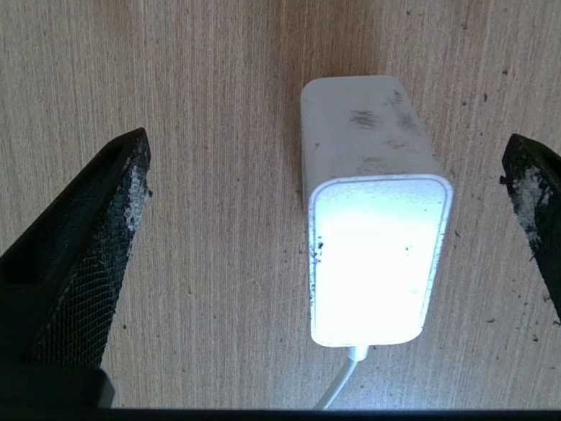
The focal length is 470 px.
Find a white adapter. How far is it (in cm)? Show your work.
Location: (378, 194)
Endpoints: (308, 213), (449, 206)
Apparent size = sqrt((449 - 308)^2 + (213 - 206)^2) = 141 px
Real size: about 2.8 cm
Depth = focal length * real size / apparent size = 470 * 2.8 / 141 = 9.3 cm
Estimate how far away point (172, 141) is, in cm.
15.3
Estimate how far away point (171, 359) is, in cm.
17.7
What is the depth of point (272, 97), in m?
0.150
